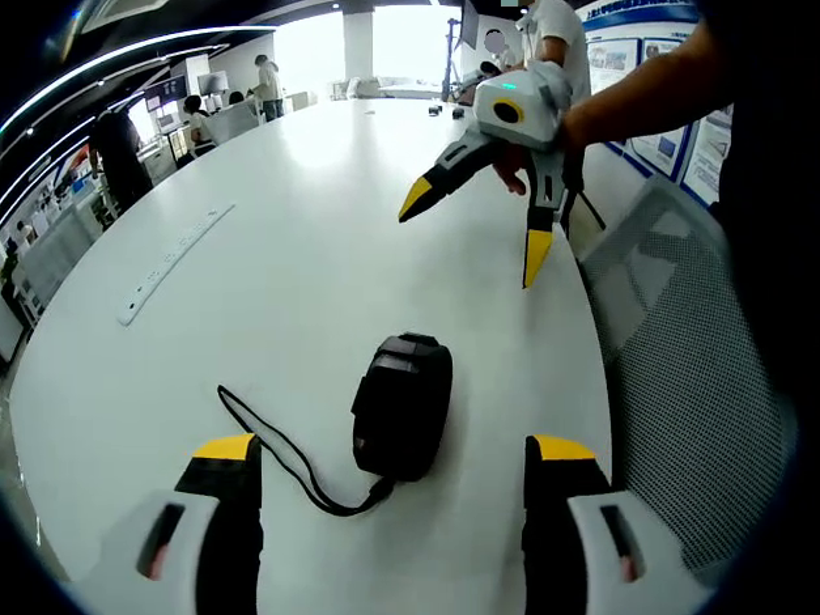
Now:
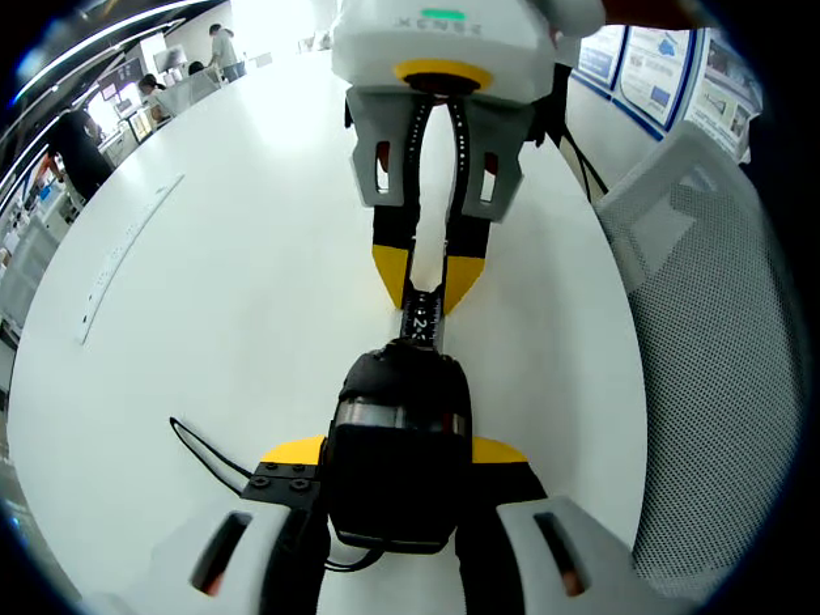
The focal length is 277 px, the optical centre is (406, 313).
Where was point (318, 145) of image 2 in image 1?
[355, 196]
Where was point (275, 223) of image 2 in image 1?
[321, 254]
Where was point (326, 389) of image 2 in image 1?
[355, 373]
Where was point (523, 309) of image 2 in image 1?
[507, 330]
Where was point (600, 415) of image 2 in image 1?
[568, 413]
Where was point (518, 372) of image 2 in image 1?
[499, 374]
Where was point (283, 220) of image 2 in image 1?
[327, 253]
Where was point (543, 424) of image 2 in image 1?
[517, 414]
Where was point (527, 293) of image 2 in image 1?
[511, 320]
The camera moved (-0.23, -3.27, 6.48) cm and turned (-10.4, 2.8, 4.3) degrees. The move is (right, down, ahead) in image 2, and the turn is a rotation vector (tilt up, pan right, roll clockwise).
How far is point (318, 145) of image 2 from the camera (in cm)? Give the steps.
In image 1: (355, 196)
Lens distortion: too large to triangulate
Depth ≈ 29.3 cm
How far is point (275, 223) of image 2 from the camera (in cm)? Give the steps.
In image 1: (321, 254)
Lens distortion: too large to triangulate
Depth ≈ 22.1 cm
